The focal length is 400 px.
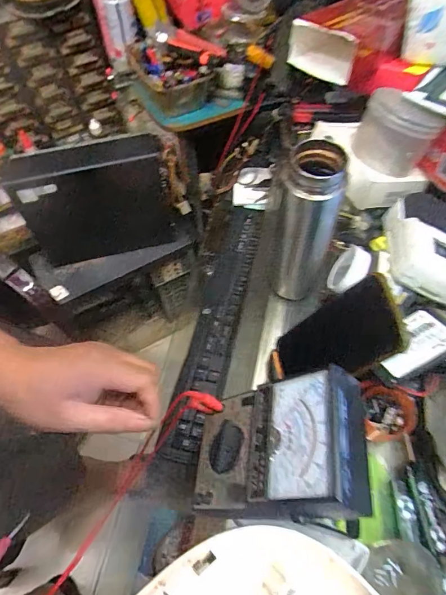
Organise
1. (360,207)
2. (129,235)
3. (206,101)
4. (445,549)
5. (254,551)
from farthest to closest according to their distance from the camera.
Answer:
(129,235)
(206,101)
(360,207)
(445,549)
(254,551)

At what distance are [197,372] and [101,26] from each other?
2.355 feet

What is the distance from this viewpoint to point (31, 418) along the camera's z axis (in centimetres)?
32.8

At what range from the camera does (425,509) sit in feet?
1.323

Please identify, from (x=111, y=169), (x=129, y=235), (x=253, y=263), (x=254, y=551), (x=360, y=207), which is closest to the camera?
(x=254, y=551)

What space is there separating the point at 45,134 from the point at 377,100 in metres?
0.785

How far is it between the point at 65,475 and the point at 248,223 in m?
0.682

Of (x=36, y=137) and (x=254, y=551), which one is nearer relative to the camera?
(x=254, y=551)

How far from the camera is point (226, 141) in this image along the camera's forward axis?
2.649 ft

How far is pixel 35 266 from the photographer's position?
3.403 feet

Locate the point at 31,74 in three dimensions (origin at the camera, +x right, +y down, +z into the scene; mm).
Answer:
(-405, -472, 855)

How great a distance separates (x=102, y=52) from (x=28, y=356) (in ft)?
2.571

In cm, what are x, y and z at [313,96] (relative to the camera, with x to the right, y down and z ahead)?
(14.3, -31.7, 63.8)

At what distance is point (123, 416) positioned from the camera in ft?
1.126

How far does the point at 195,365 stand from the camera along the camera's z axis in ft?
2.086

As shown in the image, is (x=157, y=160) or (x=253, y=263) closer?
(x=253, y=263)

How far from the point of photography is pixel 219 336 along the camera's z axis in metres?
0.644

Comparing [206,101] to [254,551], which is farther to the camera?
[206,101]

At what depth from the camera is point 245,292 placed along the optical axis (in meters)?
0.679

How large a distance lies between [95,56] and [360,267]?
30.18 inches

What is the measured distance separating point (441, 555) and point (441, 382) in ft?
0.536

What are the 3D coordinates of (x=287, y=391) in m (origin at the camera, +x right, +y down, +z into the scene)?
(0.060, 0.087, 0.376)

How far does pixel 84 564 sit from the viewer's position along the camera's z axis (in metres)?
1.058
